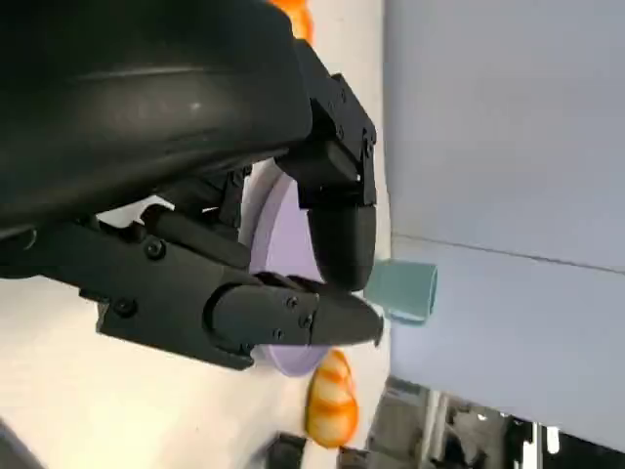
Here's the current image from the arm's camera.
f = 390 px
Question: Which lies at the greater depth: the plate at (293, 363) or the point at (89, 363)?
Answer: The plate at (293, 363).

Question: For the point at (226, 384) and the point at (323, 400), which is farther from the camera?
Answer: The point at (323, 400) sits farther back.

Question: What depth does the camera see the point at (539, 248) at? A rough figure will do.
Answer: That's 57 centimeters.

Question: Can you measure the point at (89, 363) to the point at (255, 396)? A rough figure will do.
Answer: The distance is about 18 centimeters.

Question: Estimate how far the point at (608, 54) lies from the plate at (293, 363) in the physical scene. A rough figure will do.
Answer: Roughly 49 centimeters.

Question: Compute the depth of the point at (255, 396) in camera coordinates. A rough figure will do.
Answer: Estimated at 33 centimeters.

